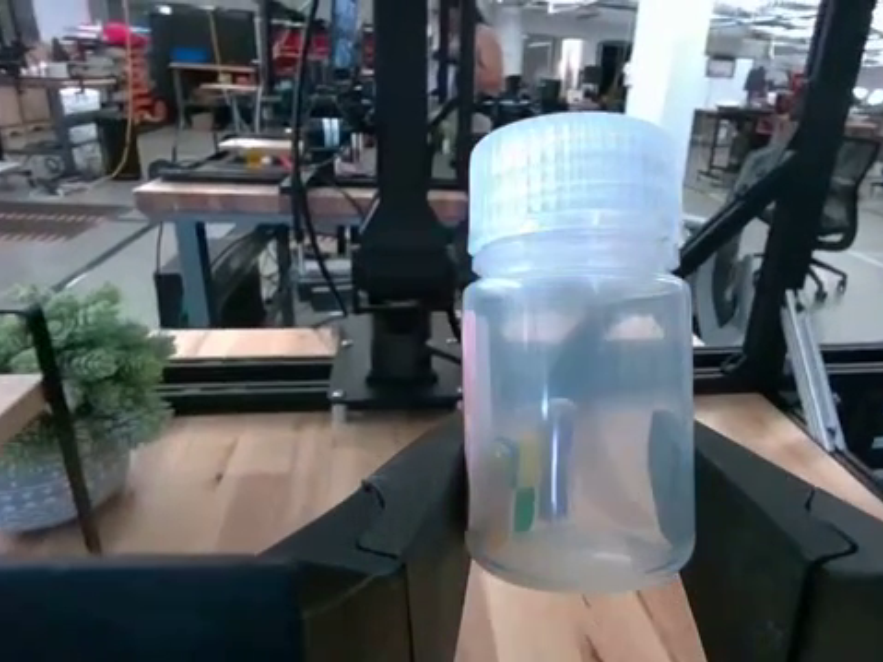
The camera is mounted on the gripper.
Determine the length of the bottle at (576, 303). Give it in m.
~0.064 metres
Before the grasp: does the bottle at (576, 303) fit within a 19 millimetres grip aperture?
nope
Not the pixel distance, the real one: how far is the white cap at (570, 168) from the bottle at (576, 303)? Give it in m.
~0.019 metres
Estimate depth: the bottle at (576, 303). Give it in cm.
~7.9 centimetres
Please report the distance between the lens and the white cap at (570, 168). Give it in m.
~0.082 metres
